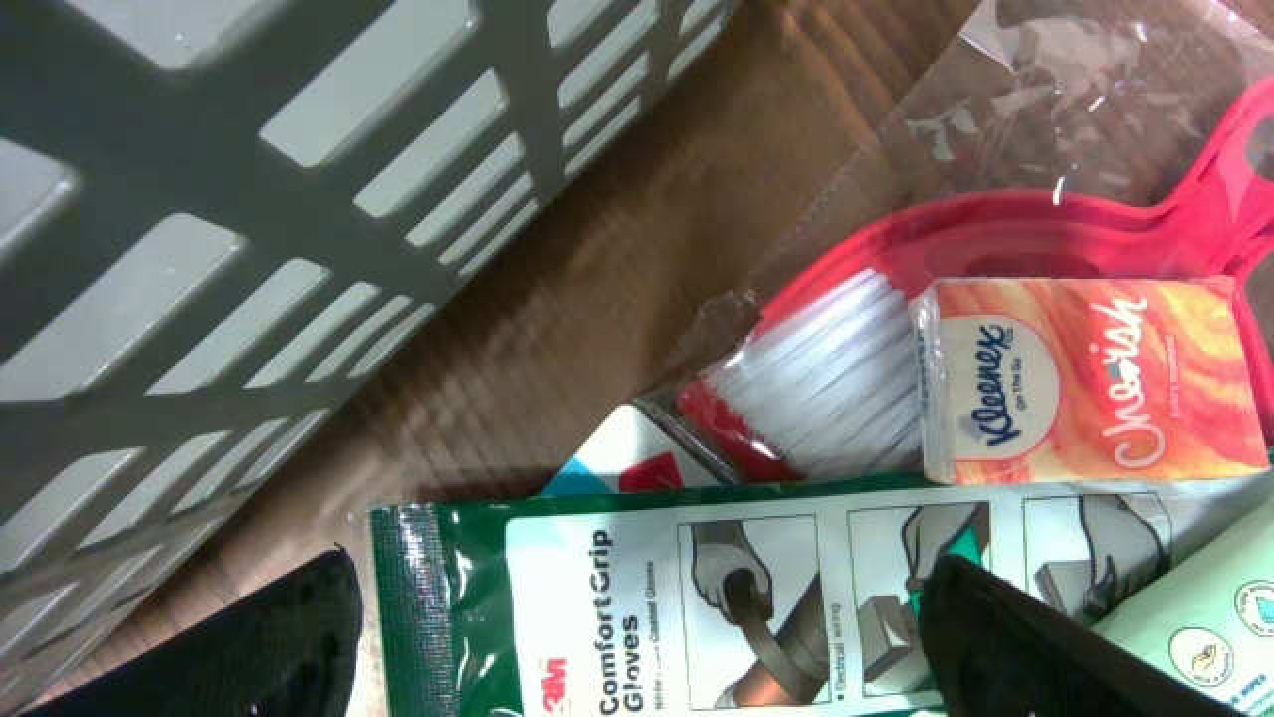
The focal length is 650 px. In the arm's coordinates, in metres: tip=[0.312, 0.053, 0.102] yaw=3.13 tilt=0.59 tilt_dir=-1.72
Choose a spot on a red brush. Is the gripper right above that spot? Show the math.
Red brush: at (803, 407)
Going straight down, the gripper lands at: (609, 515)
Gap right in the picture: about 0.060 m
Gap up in the picture: about 0.033 m
Picture right, in the arm's axes = (cos(yaw), sin(yaw)) = (cos(3.13), sin(3.13)) = (-1.000, 0.012)
Picture up, in the arm's axes = (-sin(yaw), cos(yaw)) = (-0.012, -1.000)
Move = gap right * picture right + gap up * picture up = 0.060 * (-1.000, 0.012) + 0.033 * (-0.012, -1.000) = (-0.060, -0.032) m
Goal = tip + move = (0.312, 0.053) + (-0.060, -0.032) = (0.252, 0.021) m
Length of the move = sqrt((-0.060)^2 + (-0.032)^2) = 0.068 m
Lined up (within 0.02 m)? 0.068 >= 0.02, so no
